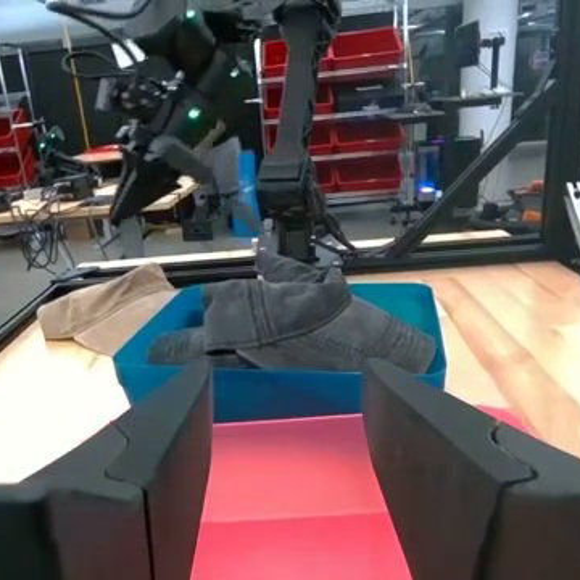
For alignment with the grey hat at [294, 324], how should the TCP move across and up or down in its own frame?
right by 27 mm, down by 99 mm

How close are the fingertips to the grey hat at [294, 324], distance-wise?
~283 mm

